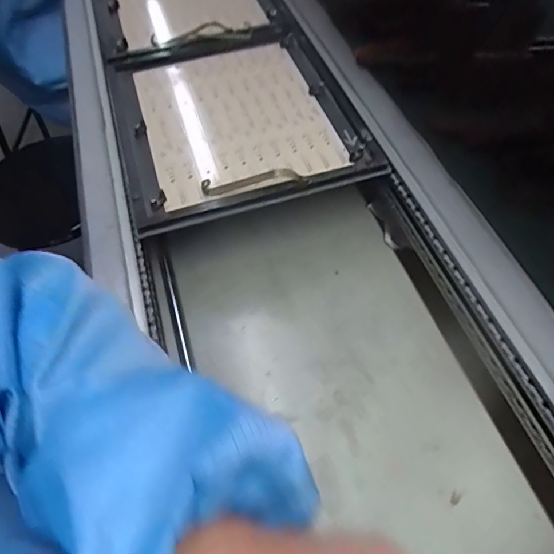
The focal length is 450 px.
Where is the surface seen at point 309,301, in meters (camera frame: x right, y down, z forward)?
(0.038, 0.029, 0.519)

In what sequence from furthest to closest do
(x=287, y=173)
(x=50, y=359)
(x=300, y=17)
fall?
(x=300, y=17), (x=287, y=173), (x=50, y=359)

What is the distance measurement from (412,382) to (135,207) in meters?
0.334

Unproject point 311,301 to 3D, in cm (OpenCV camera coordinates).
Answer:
(4.0, 2.8, 51.9)

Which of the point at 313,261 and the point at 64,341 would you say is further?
the point at 313,261

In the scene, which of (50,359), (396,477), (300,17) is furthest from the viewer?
(300,17)

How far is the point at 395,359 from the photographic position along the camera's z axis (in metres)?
0.465

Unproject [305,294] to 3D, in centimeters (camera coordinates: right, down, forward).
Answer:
(3.4, 2.1, 52.7)

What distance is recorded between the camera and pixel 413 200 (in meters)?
0.459

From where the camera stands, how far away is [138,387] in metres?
0.224

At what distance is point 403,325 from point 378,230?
0.441ft

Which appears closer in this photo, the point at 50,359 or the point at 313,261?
the point at 50,359

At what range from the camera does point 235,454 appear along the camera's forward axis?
183mm

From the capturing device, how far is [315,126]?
53.4 centimetres

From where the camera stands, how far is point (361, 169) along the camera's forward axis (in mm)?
480

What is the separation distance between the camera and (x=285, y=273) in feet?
1.788

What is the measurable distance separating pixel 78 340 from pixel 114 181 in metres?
0.274

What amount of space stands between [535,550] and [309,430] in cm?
21.2

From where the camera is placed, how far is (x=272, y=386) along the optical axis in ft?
1.537

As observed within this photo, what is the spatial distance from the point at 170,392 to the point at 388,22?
1.838 feet

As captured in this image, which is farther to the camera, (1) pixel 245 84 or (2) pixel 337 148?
(1) pixel 245 84

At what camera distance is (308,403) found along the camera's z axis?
17.98 inches

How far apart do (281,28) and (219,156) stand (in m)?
0.254
